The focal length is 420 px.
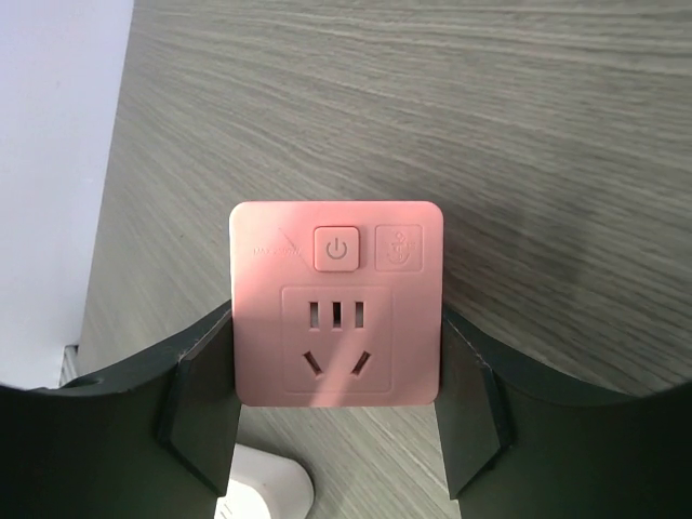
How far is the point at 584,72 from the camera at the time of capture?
0.129m

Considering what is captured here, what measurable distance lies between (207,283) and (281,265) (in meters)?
0.217

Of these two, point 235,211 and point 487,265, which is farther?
point 487,265

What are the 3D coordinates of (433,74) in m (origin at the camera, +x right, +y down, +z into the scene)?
(0.034, -0.075, 0.170)

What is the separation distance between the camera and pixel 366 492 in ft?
0.624

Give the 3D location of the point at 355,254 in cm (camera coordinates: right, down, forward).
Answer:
(0.2, -0.1, 11.2)

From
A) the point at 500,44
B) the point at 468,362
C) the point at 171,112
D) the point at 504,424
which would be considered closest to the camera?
the point at 504,424

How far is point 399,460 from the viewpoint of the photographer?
0.580 feet

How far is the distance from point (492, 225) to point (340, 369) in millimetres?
76

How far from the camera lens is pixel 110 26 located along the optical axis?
0.499 metres

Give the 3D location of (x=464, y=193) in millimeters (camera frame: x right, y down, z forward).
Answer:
(44, -25, 158)

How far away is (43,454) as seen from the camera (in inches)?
2.00

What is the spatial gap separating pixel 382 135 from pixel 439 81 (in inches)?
1.34

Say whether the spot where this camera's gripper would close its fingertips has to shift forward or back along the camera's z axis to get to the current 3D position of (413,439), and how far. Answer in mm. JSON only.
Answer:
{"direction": "forward", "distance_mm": 23}

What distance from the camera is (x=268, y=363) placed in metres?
0.116

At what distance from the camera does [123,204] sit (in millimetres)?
471

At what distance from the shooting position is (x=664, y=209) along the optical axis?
11.3 cm

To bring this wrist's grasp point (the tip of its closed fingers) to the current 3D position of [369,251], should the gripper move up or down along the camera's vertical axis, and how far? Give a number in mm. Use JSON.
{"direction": "up", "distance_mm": 20}

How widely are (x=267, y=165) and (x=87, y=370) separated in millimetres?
490

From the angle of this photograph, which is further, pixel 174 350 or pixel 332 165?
pixel 332 165

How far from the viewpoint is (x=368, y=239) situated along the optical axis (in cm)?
11.2

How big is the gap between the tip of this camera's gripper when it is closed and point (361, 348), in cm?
3.5

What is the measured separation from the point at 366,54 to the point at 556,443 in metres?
0.187

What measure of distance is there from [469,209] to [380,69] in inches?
3.24

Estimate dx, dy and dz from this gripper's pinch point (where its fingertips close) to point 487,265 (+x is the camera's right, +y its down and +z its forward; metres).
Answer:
(0.052, -0.016, 0.001)

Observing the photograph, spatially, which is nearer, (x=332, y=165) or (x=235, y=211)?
(x=235, y=211)

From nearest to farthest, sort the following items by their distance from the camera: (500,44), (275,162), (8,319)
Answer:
(500,44)
(275,162)
(8,319)
